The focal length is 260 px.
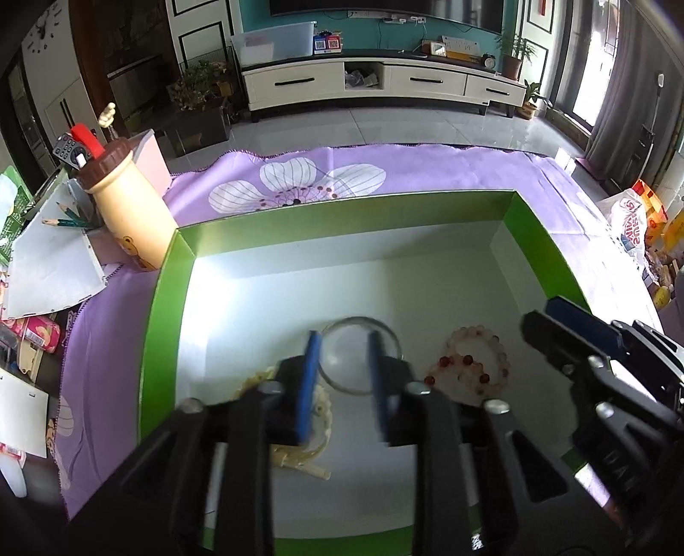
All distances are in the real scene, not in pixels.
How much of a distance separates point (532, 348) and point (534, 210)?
203 mm

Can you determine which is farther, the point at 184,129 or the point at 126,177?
the point at 184,129

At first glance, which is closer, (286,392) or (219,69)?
(286,392)

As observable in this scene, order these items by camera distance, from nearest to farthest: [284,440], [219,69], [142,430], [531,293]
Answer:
[284,440]
[142,430]
[531,293]
[219,69]

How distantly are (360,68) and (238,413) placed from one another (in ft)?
6.045

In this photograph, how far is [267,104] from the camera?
1.348m

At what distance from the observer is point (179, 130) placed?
1170mm

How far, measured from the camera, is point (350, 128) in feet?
4.330

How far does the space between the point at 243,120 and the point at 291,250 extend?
5.723 feet

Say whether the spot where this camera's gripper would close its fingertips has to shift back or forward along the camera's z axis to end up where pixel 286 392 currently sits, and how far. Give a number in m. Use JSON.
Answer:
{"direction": "back", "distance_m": 0.052}

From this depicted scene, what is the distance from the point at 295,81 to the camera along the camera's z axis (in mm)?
1260

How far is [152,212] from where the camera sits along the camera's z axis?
20.7 cm

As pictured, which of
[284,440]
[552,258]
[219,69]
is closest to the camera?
[284,440]

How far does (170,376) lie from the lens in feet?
0.426

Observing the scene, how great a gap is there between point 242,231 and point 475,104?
2059mm

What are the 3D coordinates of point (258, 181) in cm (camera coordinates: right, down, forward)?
(-10.8, -11.6, 31.5)

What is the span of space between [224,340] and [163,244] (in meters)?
0.132

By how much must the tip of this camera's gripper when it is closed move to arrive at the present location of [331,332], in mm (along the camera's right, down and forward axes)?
(-8, 12, 63)

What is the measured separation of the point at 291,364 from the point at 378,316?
0.116 m

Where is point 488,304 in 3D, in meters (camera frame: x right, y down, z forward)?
(0.126, 0.029, 0.199)

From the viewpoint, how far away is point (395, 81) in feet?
4.323

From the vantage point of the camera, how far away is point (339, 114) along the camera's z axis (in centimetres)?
144.1

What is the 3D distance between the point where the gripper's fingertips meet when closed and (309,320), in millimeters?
75

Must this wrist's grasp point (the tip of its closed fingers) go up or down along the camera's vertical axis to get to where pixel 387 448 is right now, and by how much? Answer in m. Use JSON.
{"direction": "down", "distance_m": 0.083}

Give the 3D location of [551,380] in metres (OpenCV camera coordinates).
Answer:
(0.174, 0.091, 0.152)

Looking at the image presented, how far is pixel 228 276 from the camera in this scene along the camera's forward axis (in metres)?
0.217

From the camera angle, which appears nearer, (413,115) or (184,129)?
(184,129)
